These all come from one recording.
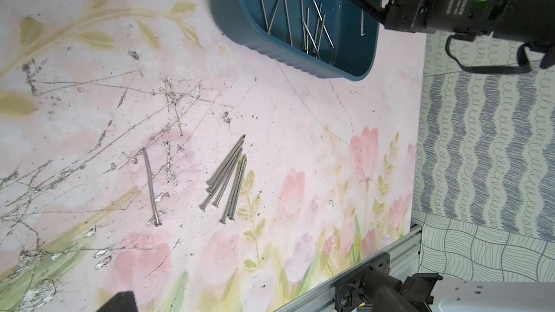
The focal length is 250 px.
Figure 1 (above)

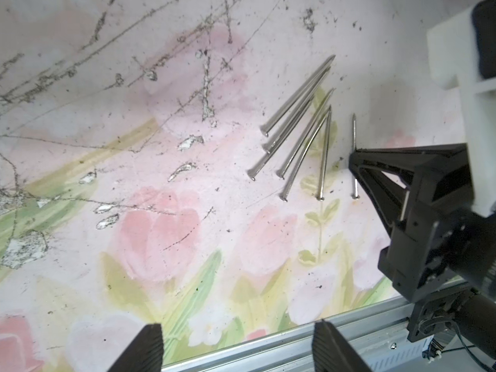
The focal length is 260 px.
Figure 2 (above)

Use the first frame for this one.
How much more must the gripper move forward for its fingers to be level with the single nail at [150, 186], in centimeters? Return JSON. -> {"answer_cm": 15.0}
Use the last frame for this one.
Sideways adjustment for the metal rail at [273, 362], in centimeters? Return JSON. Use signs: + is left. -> {"left_cm": -4.0}
